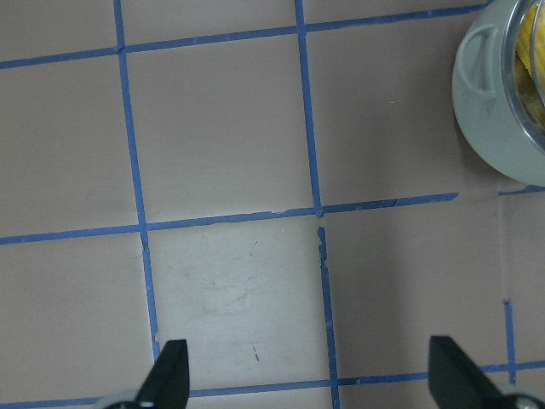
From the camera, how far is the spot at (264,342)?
About 54.8 cm from the camera.
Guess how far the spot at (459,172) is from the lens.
About 52.4 cm.
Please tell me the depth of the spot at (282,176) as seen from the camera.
Approximately 53.3 cm.
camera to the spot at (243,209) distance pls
Estimated at 53.8 cm.
